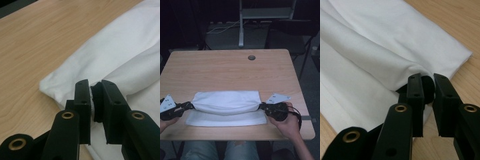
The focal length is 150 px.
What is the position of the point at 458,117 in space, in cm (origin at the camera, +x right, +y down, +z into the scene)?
(2.9, 1.9, 7.0)

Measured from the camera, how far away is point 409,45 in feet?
0.628

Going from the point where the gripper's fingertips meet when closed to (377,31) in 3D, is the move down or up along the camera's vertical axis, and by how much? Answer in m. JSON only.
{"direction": "up", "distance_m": 0.074}

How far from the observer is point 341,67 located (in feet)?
0.594

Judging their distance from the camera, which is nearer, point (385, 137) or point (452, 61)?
point (385, 137)

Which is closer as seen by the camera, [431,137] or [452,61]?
[431,137]

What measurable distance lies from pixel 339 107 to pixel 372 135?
10.3cm

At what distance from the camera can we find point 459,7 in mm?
273

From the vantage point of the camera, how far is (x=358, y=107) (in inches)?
5.98

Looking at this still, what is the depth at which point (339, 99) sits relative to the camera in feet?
0.523

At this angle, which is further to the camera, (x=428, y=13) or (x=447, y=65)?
(x=428, y=13)

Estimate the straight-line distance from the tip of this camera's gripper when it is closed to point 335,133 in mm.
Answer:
95

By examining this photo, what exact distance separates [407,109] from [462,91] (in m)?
0.122

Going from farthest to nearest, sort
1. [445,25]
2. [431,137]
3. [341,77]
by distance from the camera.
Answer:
1. [445,25]
2. [341,77]
3. [431,137]

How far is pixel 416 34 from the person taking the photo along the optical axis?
0.663ft

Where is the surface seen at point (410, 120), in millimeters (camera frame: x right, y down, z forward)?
(5, 18, 63)

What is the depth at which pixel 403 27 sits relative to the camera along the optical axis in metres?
0.210

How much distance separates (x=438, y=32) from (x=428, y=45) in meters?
0.029

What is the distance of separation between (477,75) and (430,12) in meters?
0.145

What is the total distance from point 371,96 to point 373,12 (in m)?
0.138

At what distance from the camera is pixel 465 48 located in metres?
0.191

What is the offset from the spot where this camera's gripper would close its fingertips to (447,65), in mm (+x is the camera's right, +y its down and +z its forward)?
(41, -25, 65)

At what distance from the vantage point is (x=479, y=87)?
6.82 inches

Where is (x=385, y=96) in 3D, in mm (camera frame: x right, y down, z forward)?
(-15, 18, 162)

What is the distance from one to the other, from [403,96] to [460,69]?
12.8 cm

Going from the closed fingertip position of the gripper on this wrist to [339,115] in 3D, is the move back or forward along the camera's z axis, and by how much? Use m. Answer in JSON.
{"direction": "forward", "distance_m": 0.039}

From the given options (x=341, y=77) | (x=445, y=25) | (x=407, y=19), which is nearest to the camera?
(x=341, y=77)
